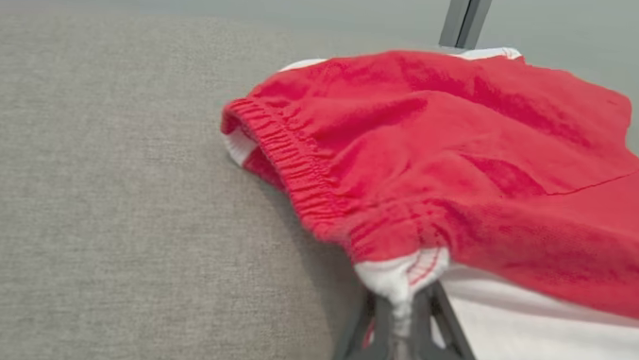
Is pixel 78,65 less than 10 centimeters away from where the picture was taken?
Nope.
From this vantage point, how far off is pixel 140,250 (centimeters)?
20.2 centimeters, roughly.
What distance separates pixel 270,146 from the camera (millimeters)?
219 millimeters or so.
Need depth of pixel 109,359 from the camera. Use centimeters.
That's 16.6 centimeters.
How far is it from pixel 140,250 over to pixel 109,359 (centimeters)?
Estimated: 4.9 centimeters.
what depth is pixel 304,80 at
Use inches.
That's 10.2 inches.
